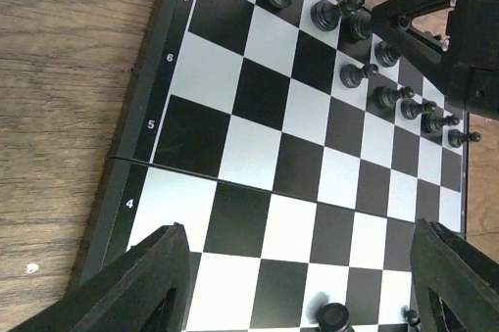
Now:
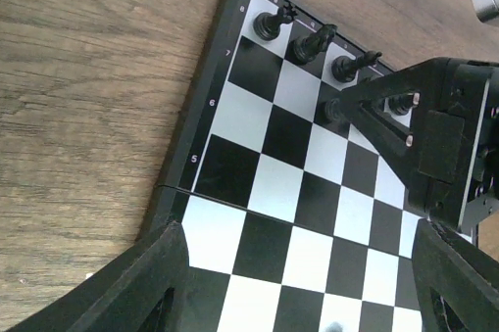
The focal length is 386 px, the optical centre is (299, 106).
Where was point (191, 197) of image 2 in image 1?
[150, 169]
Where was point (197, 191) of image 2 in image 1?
[157, 162]
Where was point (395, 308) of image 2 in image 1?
[384, 271]
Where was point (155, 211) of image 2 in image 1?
[106, 187]
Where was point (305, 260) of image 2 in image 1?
[286, 230]
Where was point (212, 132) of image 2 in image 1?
[171, 93]
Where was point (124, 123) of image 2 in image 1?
[62, 86]
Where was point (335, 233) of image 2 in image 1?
[319, 199]
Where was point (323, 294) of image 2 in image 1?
[306, 264]
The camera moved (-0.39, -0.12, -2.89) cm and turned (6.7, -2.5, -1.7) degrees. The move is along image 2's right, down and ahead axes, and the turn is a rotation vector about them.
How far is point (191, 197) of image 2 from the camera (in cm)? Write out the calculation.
Match in image 1: (150, 169)
Lens distortion: small
With the camera's turn undone = (150, 169) rotated by (-6.7, 2.5, 1.7) degrees = (163, 211)
Parallax in x = 163 - 191 = -28 px
Pixels from centre = 163 - 299 = -136 px
Depth = (focal length * move right - pixels from centre * move ahead) / parallax = (386 * (-0.39) - (-136) * (-2.89)) / (-28) = (-150.54 - 393.04) / (-28) = -543.58 / (-28) = 19.4 cm
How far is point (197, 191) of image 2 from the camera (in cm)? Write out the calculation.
Match in image 1: (157, 162)
Lens distortion: small
With the camera's turn undone = (157, 162) rotated by (-6.7, 2.5, 1.7) degrees = (171, 204)
Parallax in x = 171 - 197 = -26 px
Pixels from centre = 171 - 299 = -128 px
Depth = (focal length * move right - pixels from centre * move ahead) / parallax = (386 * (-0.39) - (-128) * (-2.89)) / (-26) = (-150.54 - 369.92) / (-26) = -520.46 / (-26) = 20.0 cm
